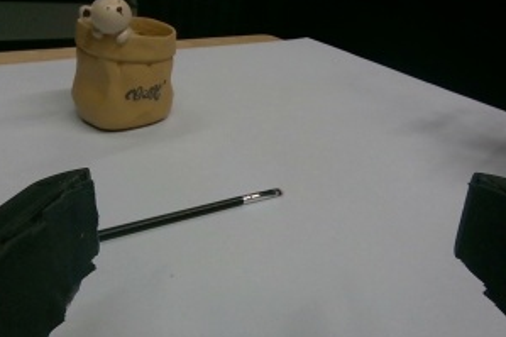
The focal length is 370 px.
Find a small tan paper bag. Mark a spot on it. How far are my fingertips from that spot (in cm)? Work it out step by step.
Where the fingertips would meet: pixel (273, 195), depth ≈ 11.4 cm
Small tan paper bag: pixel (124, 92), depth ≈ 28.6 cm
Forward = object depth - fingertip depth = 28.6 - 11.4 = 17.2 cm
Right of the fingertips ≈ -10.1 cm
Down from the fingertips ≈ -6.9 cm
Straight-line distance = √(forward² + right² + down²) = √(17.2² + (-10.1)² + (-6.9)²) = 21.1 cm
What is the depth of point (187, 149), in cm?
30.0
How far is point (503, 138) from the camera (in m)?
0.464
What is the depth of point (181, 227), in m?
0.224
